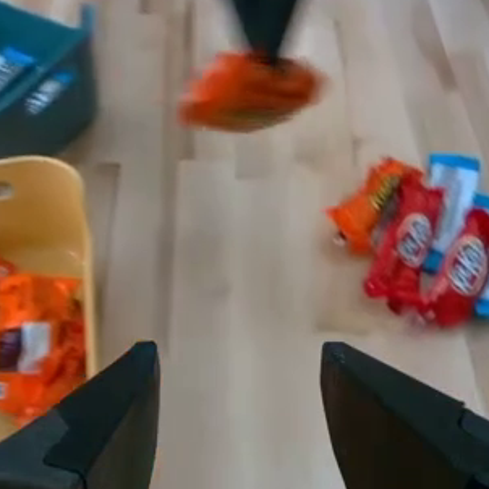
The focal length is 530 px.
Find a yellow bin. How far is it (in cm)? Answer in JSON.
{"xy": [7, 203], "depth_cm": 32.3}
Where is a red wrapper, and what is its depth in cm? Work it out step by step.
Pixel: (460, 280)
Edge pixels: (444, 260), (487, 280)
Apparent size = sqrt((487 - 444)^2 + (280 - 260)^2) = 47 px
True size: about 2.7 cm
Depth = focal length * true size / apparent size = 530 * 2.7 / 47 = 30.4 cm
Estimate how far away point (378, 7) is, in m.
0.470
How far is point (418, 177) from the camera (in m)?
0.352
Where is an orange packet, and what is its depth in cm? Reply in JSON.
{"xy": [357, 216], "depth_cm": 33.5}
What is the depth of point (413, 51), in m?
0.438
